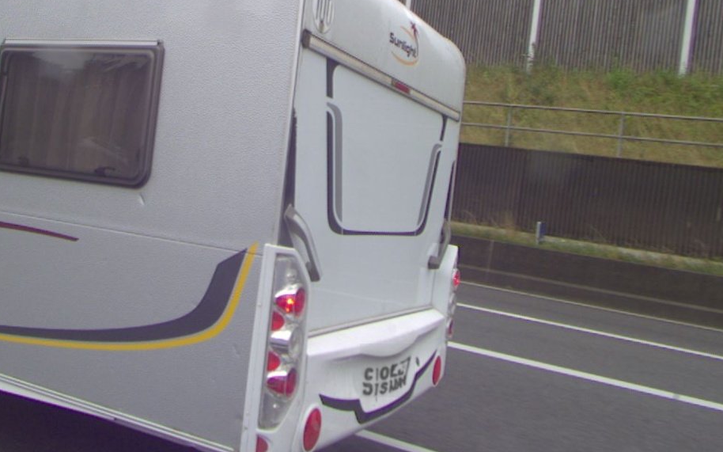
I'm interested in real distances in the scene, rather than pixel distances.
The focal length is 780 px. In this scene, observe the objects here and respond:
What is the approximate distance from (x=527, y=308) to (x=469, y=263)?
217mm

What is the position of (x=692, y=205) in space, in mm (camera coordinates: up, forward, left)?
(442, 16968, -6611)

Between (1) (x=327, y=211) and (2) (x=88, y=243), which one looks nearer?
(1) (x=327, y=211)

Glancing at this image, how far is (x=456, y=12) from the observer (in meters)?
2.59

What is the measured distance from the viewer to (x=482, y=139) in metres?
2.58

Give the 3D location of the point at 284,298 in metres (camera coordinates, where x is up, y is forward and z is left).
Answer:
(-0.25, 2.81, 0.28)

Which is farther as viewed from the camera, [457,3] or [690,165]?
[690,165]

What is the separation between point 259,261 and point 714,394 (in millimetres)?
7034

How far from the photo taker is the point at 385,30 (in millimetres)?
2678

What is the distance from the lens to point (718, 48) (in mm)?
21858

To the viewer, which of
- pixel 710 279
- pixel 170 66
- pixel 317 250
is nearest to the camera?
pixel 317 250

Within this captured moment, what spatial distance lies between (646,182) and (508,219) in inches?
620

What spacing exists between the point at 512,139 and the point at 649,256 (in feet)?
50.7

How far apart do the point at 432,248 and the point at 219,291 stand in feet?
2.75

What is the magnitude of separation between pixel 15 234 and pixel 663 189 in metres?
15.9

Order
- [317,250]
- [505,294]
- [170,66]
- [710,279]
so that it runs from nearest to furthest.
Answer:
[505,294] < [317,250] < [170,66] < [710,279]

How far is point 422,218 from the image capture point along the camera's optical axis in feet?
8.66

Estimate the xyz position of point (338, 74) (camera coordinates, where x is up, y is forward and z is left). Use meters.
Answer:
(0.54, 2.85, 0.09)

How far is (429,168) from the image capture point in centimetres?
264

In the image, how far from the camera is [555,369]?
28.0 ft

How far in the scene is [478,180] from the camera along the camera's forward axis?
2569mm

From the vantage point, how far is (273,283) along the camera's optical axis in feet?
9.29

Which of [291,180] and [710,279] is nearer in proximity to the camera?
[291,180]
